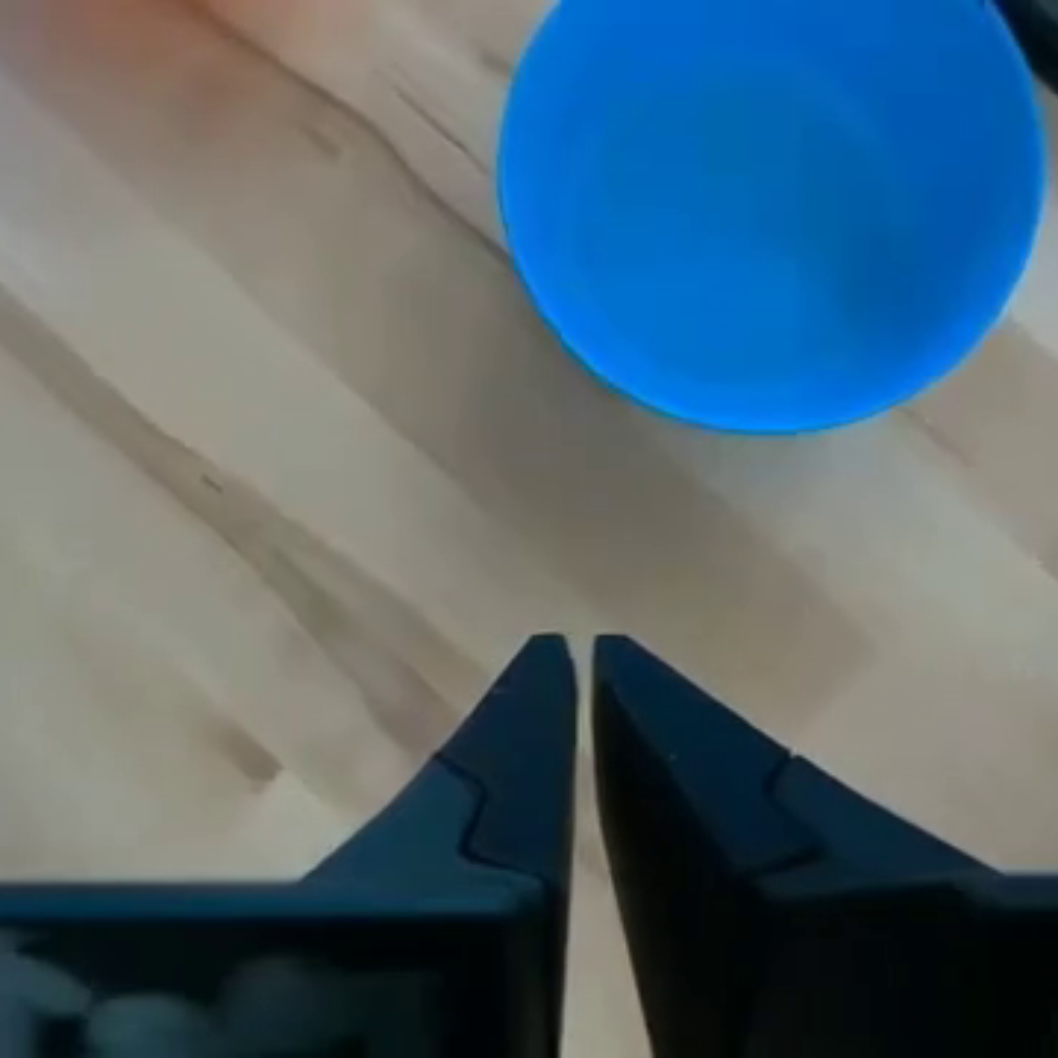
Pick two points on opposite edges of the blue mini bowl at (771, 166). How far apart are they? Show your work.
Physical size ≈ 11.5 cm
Edge pixels: (504, 216), (1038, 216)
Apparent size = 1038 - 504 = 534 px
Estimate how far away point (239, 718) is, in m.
0.259
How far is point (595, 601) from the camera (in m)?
0.254
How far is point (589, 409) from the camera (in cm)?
25.6
